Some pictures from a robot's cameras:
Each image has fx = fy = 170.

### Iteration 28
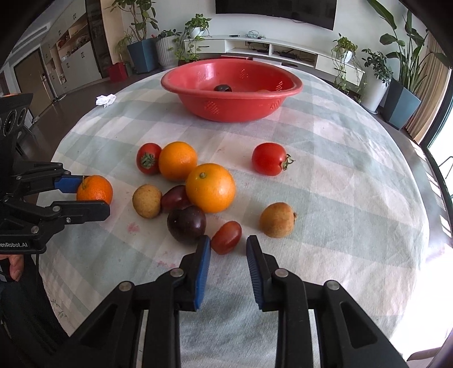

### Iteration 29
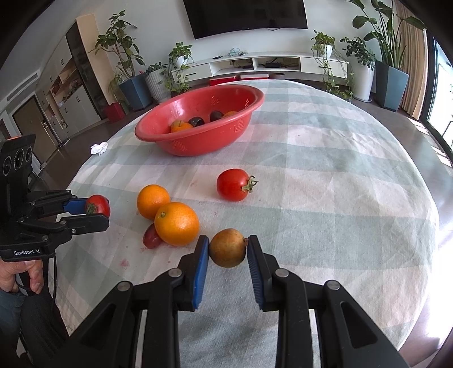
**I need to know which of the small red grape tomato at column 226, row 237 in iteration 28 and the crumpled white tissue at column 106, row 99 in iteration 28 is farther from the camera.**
crumpled white tissue

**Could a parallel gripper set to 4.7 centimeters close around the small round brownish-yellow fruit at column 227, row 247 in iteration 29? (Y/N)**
Y.

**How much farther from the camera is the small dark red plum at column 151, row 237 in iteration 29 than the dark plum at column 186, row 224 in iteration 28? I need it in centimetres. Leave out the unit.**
3.2

